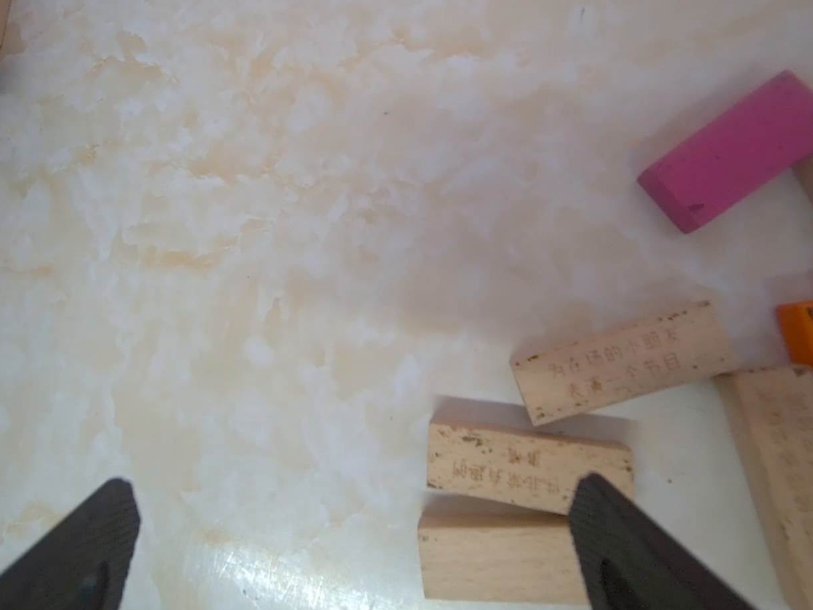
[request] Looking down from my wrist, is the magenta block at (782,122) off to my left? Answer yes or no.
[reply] No
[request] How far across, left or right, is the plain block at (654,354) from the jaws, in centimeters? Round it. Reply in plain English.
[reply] Lining my fingers up with the plain block at (654,354) takes a sideways move of 12 cm to the right.
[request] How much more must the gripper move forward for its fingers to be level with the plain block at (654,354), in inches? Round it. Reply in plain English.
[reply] The axial distance from the jaws to the plain block at (654,354) is 3 in.
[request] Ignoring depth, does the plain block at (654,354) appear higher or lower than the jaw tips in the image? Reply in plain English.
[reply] The plain block at (654,354) is higher in the image.
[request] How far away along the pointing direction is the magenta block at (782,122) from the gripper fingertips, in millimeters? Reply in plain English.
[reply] Depth-wise, along the approach, the magenta block at (782,122) lies in front of the fingers by 110 mm.
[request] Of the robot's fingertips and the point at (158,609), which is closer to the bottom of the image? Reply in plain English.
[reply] The point at (158,609) is nearer the bottom of the image than the robot's fingertips.
